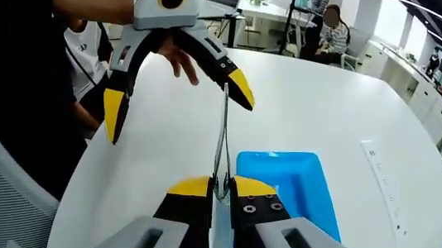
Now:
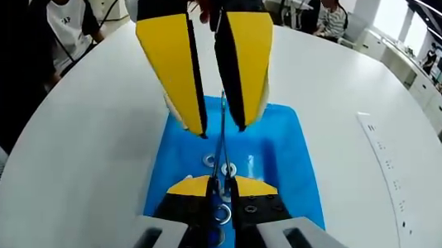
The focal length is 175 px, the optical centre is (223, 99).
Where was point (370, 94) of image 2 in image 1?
[372, 120]
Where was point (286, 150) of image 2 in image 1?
[311, 182]
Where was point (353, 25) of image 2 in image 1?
[356, 38]
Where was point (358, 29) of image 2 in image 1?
[360, 42]
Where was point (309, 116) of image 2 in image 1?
[323, 150]
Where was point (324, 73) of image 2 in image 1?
[333, 107]
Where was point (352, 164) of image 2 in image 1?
[356, 185]
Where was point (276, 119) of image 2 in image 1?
[304, 161]
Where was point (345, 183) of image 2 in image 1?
[351, 200]
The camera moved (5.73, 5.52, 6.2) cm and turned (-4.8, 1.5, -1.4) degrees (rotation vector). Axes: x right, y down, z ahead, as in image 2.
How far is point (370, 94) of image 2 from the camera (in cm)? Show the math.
Match in image 1: (372, 120)
Lens distortion: too large to triangulate
Estimated depth ~ 34.1 cm
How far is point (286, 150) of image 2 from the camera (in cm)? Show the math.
Match in image 1: (311, 182)
Lens distortion: too large to triangulate
Estimated depth ~ 16.2 cm
